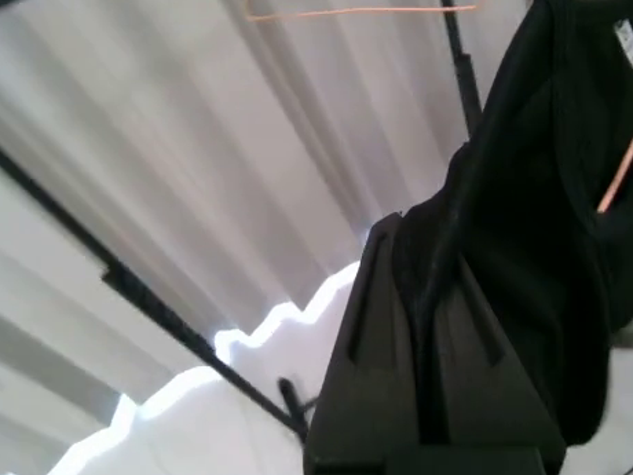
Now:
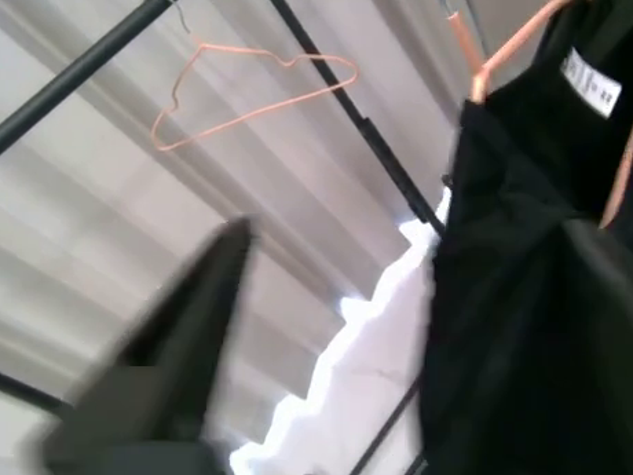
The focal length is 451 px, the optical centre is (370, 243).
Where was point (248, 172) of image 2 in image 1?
[322, 73]
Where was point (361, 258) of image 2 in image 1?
[400, 197]
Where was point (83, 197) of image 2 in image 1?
[156, 41]
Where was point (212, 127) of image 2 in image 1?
[303, 12]
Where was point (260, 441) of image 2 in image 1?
[249, 332]
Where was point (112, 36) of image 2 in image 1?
out of view
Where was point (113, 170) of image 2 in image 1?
[193, 23]
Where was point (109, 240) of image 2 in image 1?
[169, 94]
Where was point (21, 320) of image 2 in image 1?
[66, 143]
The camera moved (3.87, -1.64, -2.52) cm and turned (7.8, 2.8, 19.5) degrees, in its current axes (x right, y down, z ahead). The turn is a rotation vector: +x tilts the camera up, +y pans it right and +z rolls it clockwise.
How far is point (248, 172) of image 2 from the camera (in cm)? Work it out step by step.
Same point in image 1: (322, 73)
Lens distortion: small
Without the rotation = (322, 73) rotated by (-7.8, -2.8, -19.5) degrees = (260, 166)
Disparity in x = 260 − 248 = 12 px
Pixels from centre = 260 − 370 = -110 px
Depth = (focal length × move right − pixels from centre × move ahead) ÷ disparity = (451 × 3.87 − (-110) × (-2.52)) ÷ 12 = (1745.37 − 277.2) ÷ 12 = 1468.17 ÷ 12 = 122.3 cm
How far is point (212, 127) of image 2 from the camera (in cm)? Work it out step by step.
Same point in image 1: (303, 12)
Lens distortion: small
Without the rotation = (303, 12) rotated by (-7.8, -2.8, -19.5) degrees = (224, 118)
Disparity in x = 224 − 212 = 12 px
Pixels from centre = 224 − 370 = -146 px
Depth = (focal length × move right − pixels from centre × move ahead) ÷ disparity = (451 × 3.87 − (-146) × (-2.52)) ÷ 12 = (1745.37 − 367.92) ÷ 12 = 1377.45 ÷ 12 = 114.8 cm
